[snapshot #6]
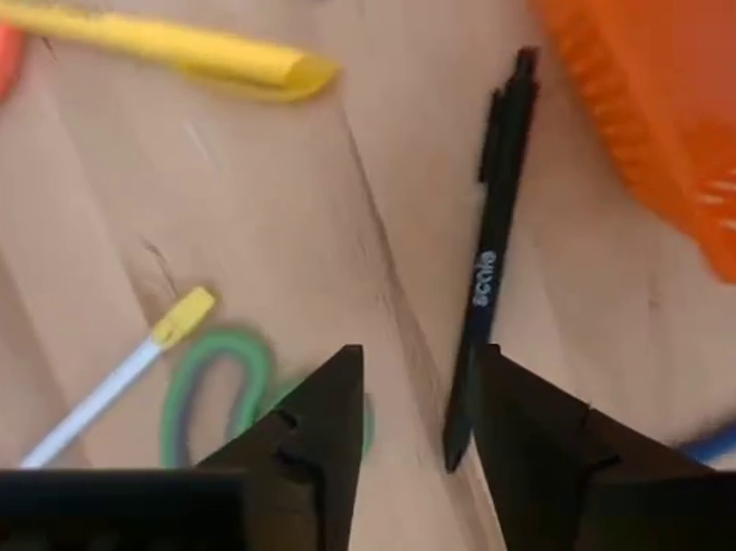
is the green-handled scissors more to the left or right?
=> Left
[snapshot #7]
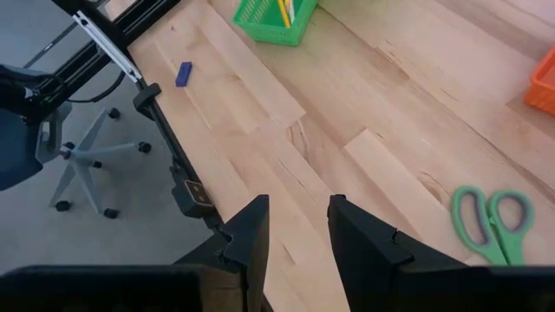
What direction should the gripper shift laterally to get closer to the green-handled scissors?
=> Right
